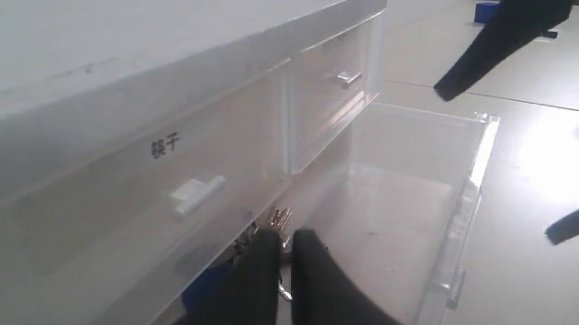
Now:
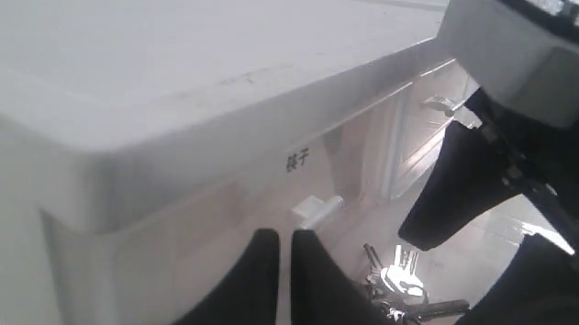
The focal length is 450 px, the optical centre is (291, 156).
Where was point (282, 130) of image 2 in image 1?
[126, 117]
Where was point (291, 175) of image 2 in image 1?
[160, 161]
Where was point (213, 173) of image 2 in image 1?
[41, 166]
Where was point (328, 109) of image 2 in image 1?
[185, 92]
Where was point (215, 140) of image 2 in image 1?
[35, 133]
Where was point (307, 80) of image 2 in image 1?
[152, 65]
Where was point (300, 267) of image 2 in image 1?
on the gripper
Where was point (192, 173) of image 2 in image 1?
[12, 168]
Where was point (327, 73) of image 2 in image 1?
[175, 57]
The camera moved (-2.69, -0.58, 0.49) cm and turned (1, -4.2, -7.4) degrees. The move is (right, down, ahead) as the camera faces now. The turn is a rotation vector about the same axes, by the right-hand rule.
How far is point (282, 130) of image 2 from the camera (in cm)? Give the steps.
Match in image 1: (126, 117)
Lens distortion: small
Without the rotation = (126, 117) rotated by (-1, 4.2, 7.4) degrees = (168, 107)
Shift in x = 168 - 282 = -114 px
Pixels from centre = 168 - 291 = -123 px
Depth = (focal length * move right - pixels from centre * move ahead) / shift = (450 * (-2.69) - (-123) * 0.49) / (-114) = (-1210.5 - (-60.27)) / (-114) = -1150.23 / (-114) = 10.1 cm
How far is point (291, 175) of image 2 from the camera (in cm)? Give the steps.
Match in image 1: (160, 161)
Lens distortion: small
Without the rotation = (160, 161) rotated by (-1, 4.2, 7.4) degrees = (195, 154)
Shift in x = 195 - 291 = -96 px
Pixels from centre = 195 - 291 = -96 px
Depth = (focal length * move right - pixels from centre * move ahead) / shift = (450 * (-2.69) - (-96) * 0.49) / (-96) = (-1210.5 - (-47.04)) / (-96) = -1163.46 / (-96) = 12.1 cm
